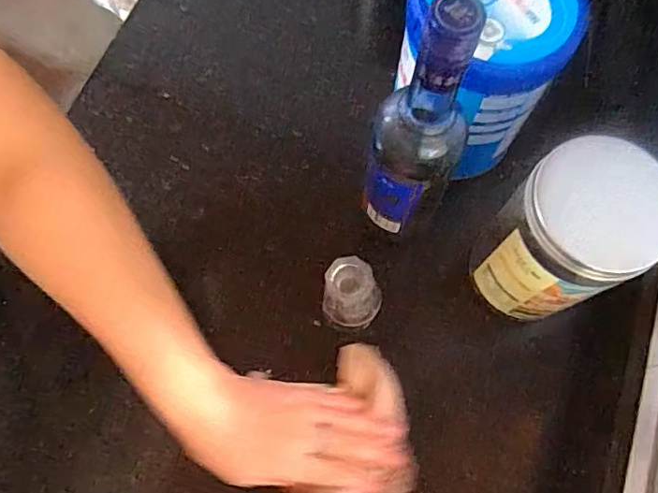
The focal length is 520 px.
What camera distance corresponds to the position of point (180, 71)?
1.862 feet

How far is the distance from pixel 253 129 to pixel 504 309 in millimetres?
306

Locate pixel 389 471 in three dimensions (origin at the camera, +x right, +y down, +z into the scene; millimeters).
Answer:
(50, 182, 423)

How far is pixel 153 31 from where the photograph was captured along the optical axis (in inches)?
22.87

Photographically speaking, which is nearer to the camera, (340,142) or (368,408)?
(368,408)

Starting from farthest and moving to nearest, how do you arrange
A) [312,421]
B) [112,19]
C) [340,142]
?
1. [112,19]
2. [340,142]
3. [312,421]

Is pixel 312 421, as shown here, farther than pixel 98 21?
No

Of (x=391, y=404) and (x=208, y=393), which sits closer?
(x=208, y=393)

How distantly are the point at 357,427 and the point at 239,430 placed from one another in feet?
0.32

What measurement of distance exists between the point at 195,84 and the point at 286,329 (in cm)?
30.3

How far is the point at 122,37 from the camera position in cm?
57.3

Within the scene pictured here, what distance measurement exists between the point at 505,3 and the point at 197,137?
12.69 inches

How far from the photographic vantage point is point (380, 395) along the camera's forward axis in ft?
1.46

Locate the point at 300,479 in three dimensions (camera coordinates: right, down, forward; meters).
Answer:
(-0.020, 0.176, 0.398)

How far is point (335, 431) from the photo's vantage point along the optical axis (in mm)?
419

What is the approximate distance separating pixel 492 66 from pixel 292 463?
32.4 centimetres

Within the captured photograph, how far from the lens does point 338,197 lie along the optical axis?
22.43 inches

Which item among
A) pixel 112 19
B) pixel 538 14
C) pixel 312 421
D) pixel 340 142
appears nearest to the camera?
pixel 538 14

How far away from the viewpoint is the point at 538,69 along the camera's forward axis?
0.37m

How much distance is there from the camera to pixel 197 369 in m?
0.39

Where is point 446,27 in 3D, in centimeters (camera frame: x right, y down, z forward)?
(5.9, -10.9, 25.8)

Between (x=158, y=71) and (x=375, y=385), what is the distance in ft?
1.28

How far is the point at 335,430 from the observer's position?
419mm
